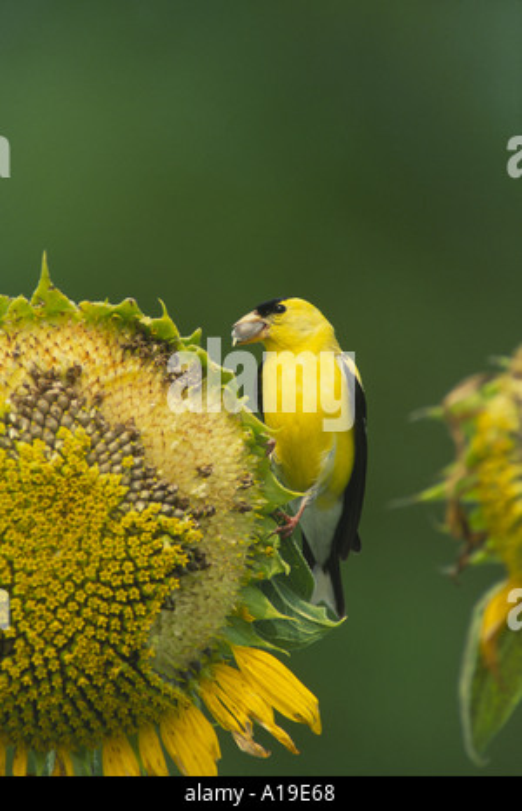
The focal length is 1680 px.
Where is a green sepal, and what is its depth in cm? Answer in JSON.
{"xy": [294, 618], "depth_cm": 50.7}
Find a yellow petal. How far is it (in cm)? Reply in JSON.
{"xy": [242, 709], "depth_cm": 51.1}
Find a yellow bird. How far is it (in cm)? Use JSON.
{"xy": [312, 430], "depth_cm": 66.9}
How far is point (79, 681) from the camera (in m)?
0.47
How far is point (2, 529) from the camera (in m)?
0.47
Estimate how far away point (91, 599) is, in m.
0.47
